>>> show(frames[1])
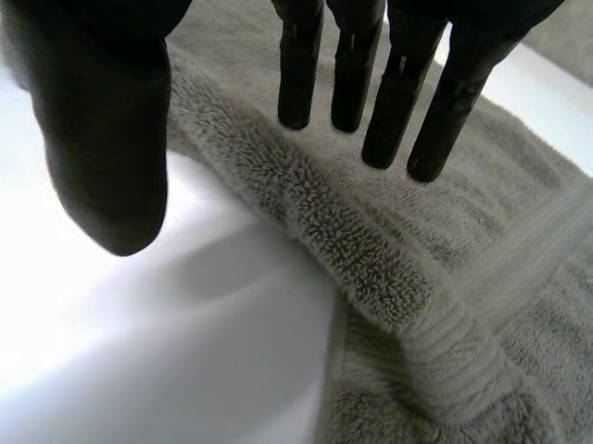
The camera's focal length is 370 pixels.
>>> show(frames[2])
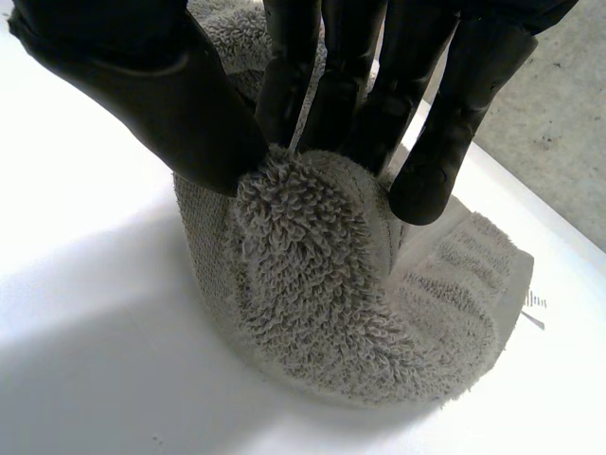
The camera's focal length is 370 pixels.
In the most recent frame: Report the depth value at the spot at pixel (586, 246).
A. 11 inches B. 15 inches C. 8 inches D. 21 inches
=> D
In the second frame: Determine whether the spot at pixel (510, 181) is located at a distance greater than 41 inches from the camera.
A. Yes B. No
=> B
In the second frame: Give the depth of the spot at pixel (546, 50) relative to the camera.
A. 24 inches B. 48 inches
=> A
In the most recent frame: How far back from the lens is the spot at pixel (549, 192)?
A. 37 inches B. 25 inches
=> B
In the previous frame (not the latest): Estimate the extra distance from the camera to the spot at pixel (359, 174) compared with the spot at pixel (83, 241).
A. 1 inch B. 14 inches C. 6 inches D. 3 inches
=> D
